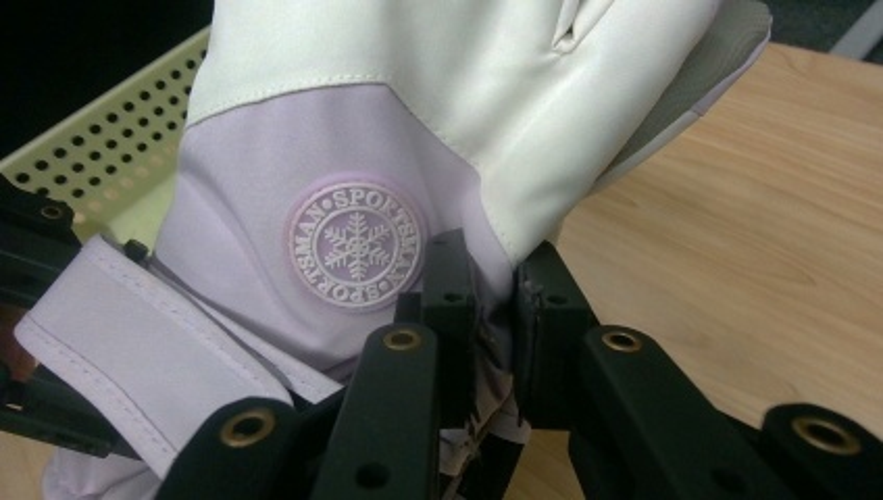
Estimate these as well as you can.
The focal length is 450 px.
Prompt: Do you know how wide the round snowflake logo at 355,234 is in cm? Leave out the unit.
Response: 2.5

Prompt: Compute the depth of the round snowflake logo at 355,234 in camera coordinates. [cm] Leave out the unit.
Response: 8.4

